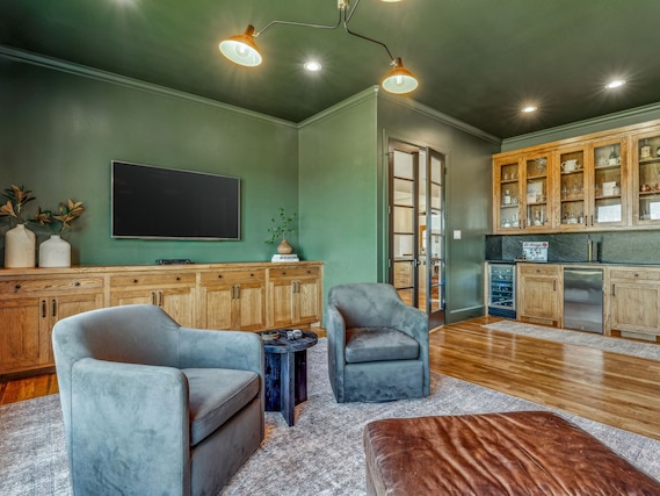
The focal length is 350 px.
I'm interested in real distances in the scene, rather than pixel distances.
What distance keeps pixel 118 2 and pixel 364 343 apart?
10.3 ft

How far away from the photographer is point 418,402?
2.44 m

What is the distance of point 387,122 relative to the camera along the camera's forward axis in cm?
421

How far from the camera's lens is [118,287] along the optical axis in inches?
133

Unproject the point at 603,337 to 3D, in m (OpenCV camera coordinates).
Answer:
(3.36, 1.10, 4.19)

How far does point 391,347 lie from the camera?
2.44m

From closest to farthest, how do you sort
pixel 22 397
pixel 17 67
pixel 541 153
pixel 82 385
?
pixel 82 385 → pixel 22 397 → pixel 17 67 → pixel 541 153

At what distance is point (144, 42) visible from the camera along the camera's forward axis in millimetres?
3205

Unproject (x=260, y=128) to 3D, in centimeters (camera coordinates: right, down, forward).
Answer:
(-96, -166, 493)

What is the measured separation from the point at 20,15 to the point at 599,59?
203 inches

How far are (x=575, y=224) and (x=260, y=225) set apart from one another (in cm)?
446

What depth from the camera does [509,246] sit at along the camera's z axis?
5.87 metres

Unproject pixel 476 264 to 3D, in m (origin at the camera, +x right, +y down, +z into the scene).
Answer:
(2.33, 0.26, 5.50)

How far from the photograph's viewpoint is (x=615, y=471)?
1014mm

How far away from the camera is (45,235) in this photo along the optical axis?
350 centimetres

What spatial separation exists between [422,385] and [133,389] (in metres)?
1.87

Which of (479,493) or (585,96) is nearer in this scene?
(479,493)

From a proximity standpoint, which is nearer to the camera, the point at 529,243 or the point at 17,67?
the point at 17,67

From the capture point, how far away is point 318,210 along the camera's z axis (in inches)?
194

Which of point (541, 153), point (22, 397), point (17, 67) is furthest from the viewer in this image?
point (541, 153)

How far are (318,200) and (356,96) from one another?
1435 mm

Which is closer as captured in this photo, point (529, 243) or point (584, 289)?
point (584, 289)

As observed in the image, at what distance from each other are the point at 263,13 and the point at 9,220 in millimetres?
2967
